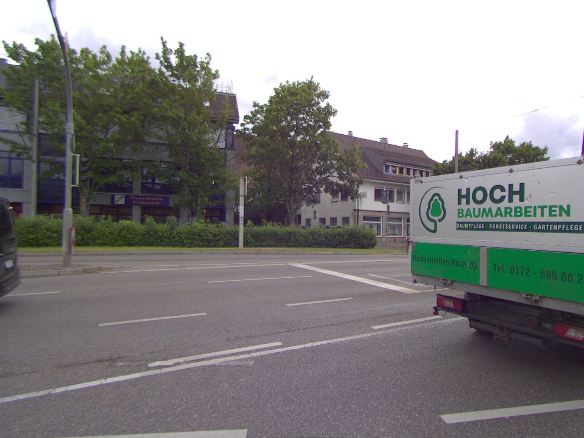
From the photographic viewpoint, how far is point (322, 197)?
4103cm

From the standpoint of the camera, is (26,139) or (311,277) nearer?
(311,277)

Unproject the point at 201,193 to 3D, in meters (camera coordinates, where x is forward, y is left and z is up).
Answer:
(28.14, 6.89, 1.84)

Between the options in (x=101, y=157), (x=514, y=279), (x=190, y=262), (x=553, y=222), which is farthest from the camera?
(x=101, y=157)

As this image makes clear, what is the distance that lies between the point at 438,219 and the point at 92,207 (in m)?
35.3

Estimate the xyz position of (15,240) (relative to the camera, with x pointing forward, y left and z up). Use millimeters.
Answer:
(5735, 4160, -312)

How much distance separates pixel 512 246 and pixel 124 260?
43.4 ft

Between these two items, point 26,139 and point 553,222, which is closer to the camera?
point 553,222

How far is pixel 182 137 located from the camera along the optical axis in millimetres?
29146

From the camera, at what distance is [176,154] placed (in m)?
26.7

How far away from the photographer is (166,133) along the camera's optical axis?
28055mm

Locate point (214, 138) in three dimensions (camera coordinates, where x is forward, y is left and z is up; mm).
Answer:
(28098, 5887, 5944)

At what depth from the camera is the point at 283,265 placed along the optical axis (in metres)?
11.9

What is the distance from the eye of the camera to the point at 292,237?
23.4 m

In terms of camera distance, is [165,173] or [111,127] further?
[111,127]

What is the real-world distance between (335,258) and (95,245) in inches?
426

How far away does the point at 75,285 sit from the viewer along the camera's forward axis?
27.5ft

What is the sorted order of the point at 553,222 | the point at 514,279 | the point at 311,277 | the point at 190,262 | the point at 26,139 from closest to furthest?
the point at 553,222 < the point at 514,279 < the point at 311,277 < the point at 190,262 < the point at 26,139

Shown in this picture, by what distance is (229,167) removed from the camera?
3292cm

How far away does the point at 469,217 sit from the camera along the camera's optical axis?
2991 mm

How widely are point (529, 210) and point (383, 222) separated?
1.59m

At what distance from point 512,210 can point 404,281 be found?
129 cm

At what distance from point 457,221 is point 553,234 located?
2.54ft
